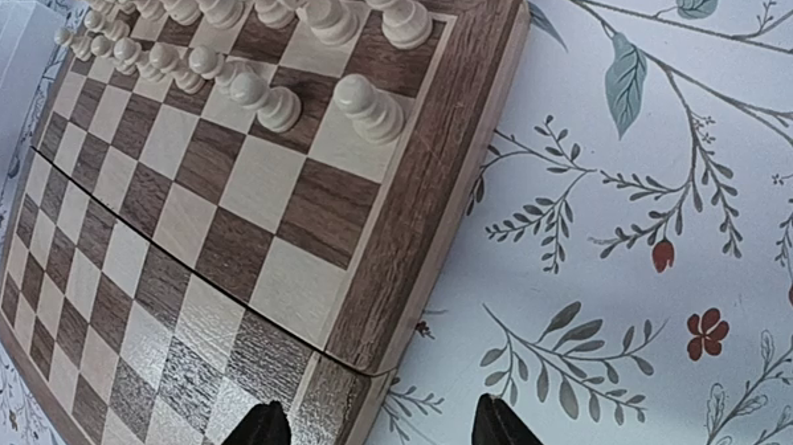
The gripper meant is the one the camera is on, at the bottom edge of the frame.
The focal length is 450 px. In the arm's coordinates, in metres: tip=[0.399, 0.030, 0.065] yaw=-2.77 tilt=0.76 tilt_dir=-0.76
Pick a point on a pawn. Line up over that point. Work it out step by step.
Pawn: at (376, 115)
Where the gripper would land: (441, 378)
Gap right in the picture ≈ -0.006 m
Gap up in the picture ≈ 0.083 m
Picture right, in the arm's axes = (cos(yaw), sin(yaw)) = (cos(-2.77), sin(-2.77)) = (-0.932, -0.363)
Picture up, in the arm's axes = (-sin(yaw), cos(yaw)) = (0.363, -0.932)
Move = gap right × picture right + gap up × picture up = -0.006 × (-0.932, -0.363) + 0.083 × (0.363, -0.932) = (0.036, -0.075) m
Goal = tip + move = (0.399, 0.030) + (0.036, -0.075) = (0.435, -0.045) m
Distance to move = √(0.036² + (-0.075)²) = 0.083 m
Lined up to begin with (within 0.02 m)? 0.083 ≥ 0.02, so no
